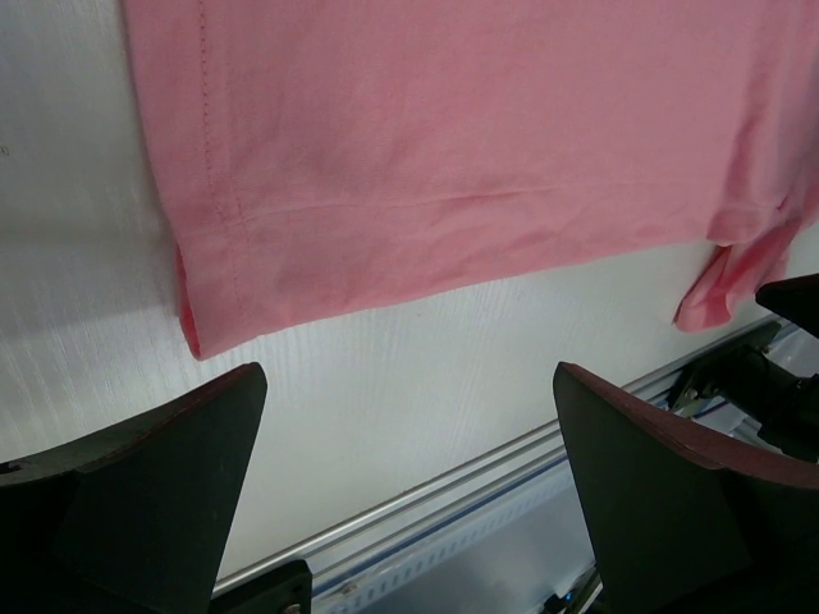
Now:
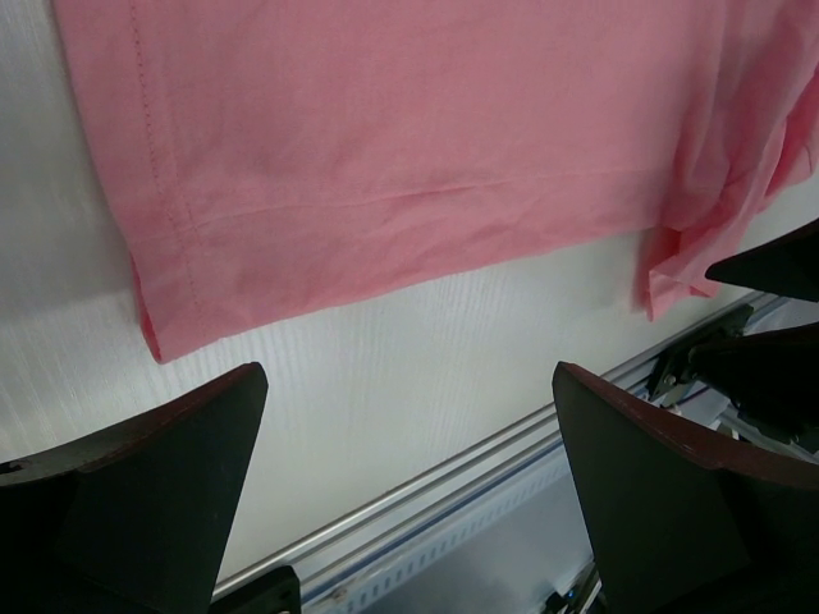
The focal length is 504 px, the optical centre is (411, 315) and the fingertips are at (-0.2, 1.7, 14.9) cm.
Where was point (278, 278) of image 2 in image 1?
[320, 277]
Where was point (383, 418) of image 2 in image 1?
[407, 420]
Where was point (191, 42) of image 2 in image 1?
[256, 30]
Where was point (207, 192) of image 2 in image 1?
[259, 186]
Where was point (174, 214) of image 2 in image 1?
[224, 207]
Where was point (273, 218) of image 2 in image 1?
[321, 215]
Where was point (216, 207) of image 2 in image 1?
[266, 202]
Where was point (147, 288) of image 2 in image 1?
[192, 283]
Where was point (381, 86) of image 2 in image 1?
[443, 84]
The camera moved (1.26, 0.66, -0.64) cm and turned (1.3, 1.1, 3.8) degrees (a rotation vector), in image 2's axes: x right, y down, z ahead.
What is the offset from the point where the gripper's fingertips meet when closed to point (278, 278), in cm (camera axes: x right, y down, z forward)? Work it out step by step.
Match in image 1: (320, 277)
Lens distortion: small
Corrected for the turn = (320, 277) rotated by (-1.3, -1.1, -3.8) degrees = (308, 295)
Disparity in x = 308 - 278 = 30 px
Pixels from centre = 308 - 411 = -103 px
Depth = (focal length * move right - pixels from centre * move ahead) / disparity = (504 * 1.26 - (-103) * (-0.64)) / 30 = (635.04 - 65.92) / 30 = 569.12 / 30 = 19.0 cm
Right of the camera = (x - centre x) * depth / focal length = (278 - 411) * 19.0 / 504 = -5.0 cm
Down from the camera = (y - centre y) * depth / focal length = (278 - 315) * 19.0 / 504 = -1.4 cm
From the fingertips = (right, down, depth) - fingertips = (-5.0, -1.4, 19.0) - (-0.2, 1.7, 14.9) = (-4.8, -3.1, 4.1) cm
Would the fingertips close on that exact spot? no
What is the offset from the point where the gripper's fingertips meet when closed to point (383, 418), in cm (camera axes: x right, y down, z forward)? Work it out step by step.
Match in image 1: (407, 420)
Lens distortion: small
Corrected for the turn = (407, 420) rotated by (-1.3, -1.1, -3.8) degrees = (405, 432)
Disparity in x = 405 - 383 = 22 px
Pixels from centre = 405 - 411 = -6 px
Depth = (focal length * move right - pixels from centre * move ahead) / disparity = (504 * 1.26 - (-6) * (-0.64)) / 22 = (635.04 - 3.84) / 22 = 631.2 / 22 = 28.7 cm
Right of the camera = (x - centre x) * depth / focal length = (383 - 411) * 28.7 / 504 = -1.6 cm
Down from the camera = (y - centre y) * depth / focal length = (418 - 315) * 28.7 / 504 = 5.9 cm
From the fingertips = (right, down, depth) - fingertips = (-1.6, 5.9, 28.7) - (-0.2, 1.7, 14.9) = (-1.4, 4.2, 13.8) cm
Would the fingertips close on that exact spot? no
